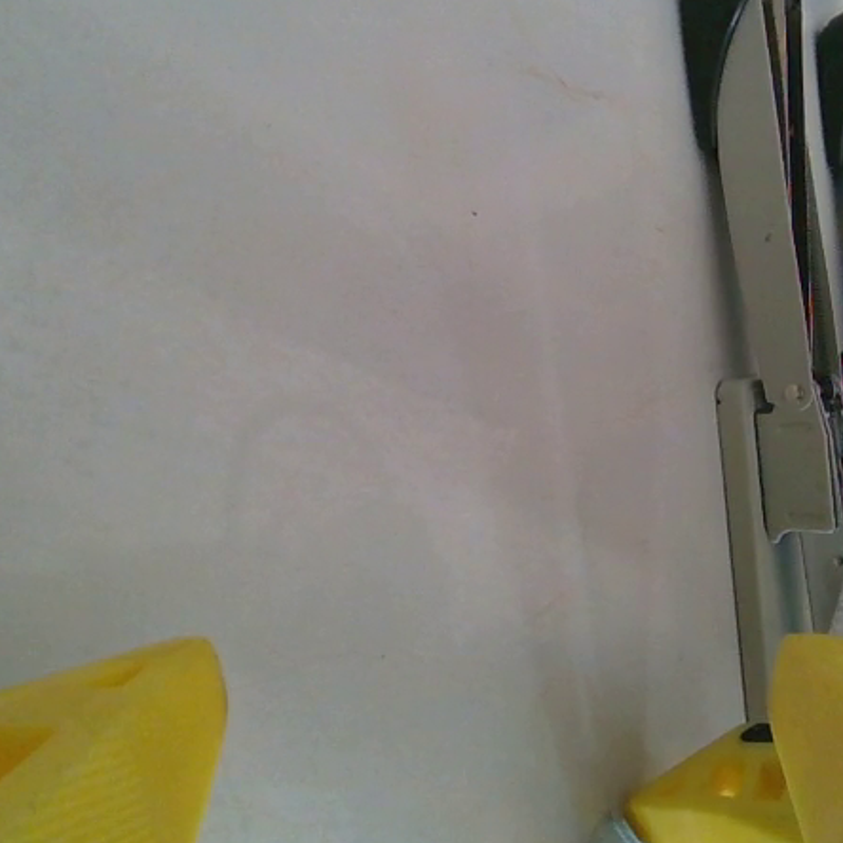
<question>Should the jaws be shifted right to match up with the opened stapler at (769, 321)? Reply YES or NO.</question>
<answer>YES.</answer>
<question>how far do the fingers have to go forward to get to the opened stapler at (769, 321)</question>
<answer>Approx. 142 mm.</answer>
